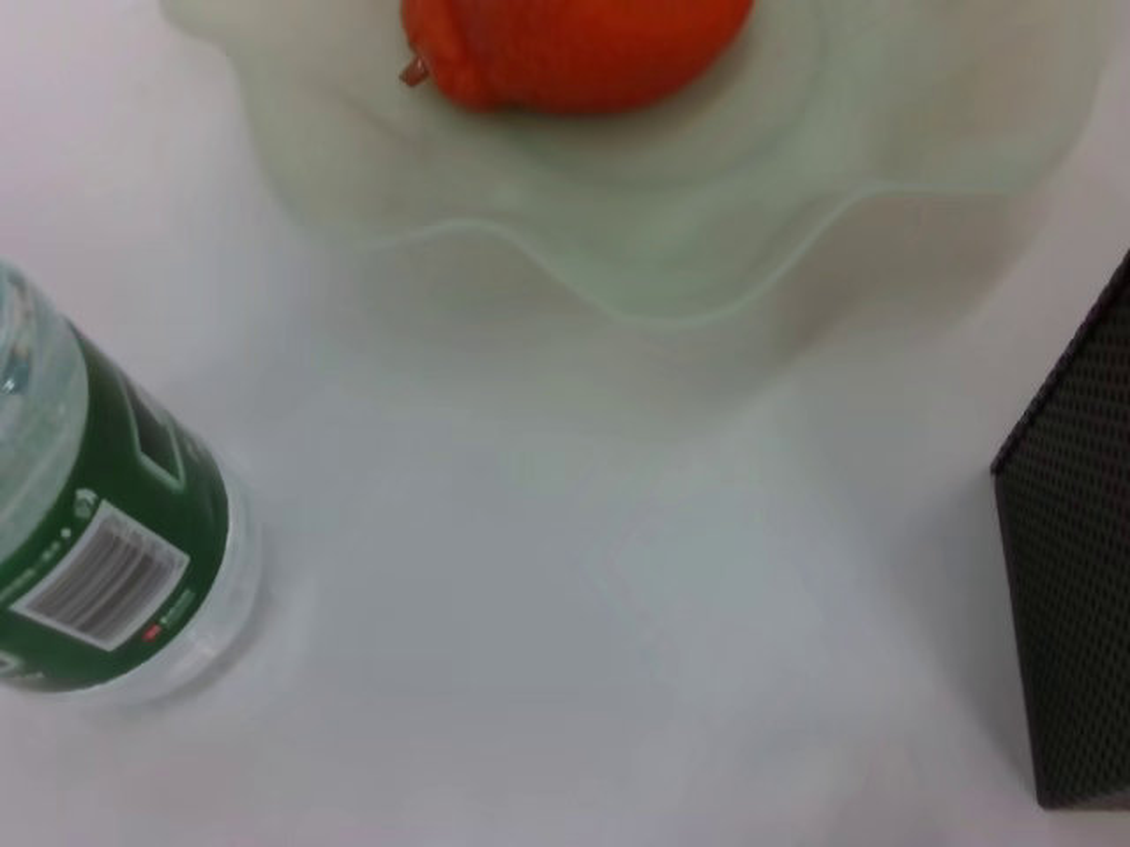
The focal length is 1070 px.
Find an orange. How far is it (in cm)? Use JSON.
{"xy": [567, 43], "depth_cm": 23.5}
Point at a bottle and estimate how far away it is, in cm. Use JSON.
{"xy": [99, 547], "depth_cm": 17.0}
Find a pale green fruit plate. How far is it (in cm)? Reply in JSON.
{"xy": [707, 265], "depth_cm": 25.5}
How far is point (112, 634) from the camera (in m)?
0.185
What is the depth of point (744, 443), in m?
0.236
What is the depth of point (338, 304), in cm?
26.0
